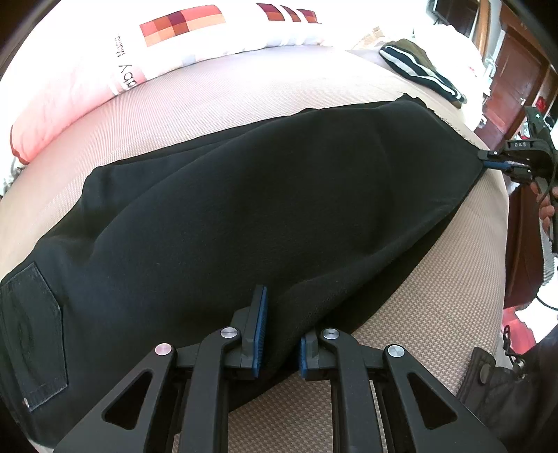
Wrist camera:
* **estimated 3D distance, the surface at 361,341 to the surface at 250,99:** 29.2 cm
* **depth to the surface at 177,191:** 12.9 cm
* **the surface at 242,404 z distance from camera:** 9.6 cm
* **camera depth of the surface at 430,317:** 12.1 cm
